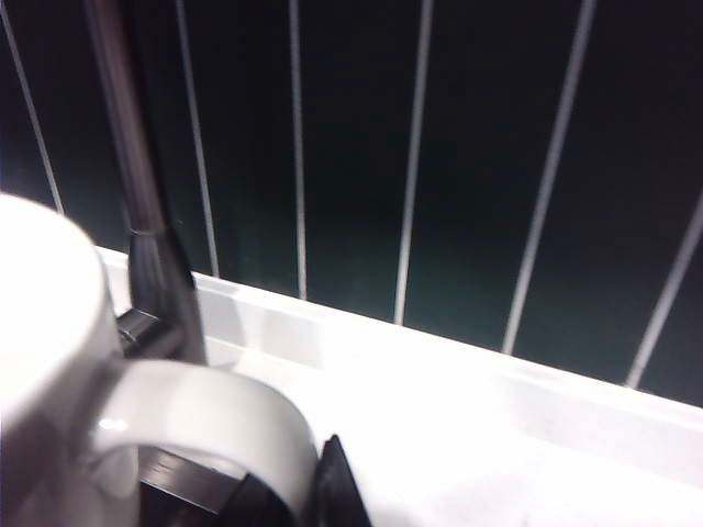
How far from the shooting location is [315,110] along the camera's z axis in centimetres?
31.4

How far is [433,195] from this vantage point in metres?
0.311

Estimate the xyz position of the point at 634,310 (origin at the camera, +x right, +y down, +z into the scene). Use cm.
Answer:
(16.5, 2.9, 29.9)

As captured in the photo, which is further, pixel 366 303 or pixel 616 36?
pixel 366 303

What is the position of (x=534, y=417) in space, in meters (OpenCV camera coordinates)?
(0.121, 0.107, 0.344)

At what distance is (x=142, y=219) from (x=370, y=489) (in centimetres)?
21.8

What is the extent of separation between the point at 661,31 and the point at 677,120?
4.3 cm

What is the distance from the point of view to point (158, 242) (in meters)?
0.303

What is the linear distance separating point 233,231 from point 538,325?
0.759 ft

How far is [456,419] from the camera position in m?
0.367

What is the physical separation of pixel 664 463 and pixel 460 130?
9.86 inches

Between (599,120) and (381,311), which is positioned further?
(381,311)

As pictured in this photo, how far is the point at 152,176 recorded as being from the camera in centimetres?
28.3

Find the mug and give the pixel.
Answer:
(44, 351)

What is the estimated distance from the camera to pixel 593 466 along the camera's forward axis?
0.339m

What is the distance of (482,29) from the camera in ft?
0.851

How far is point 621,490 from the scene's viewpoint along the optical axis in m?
0.325

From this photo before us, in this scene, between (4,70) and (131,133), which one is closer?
(131,133)
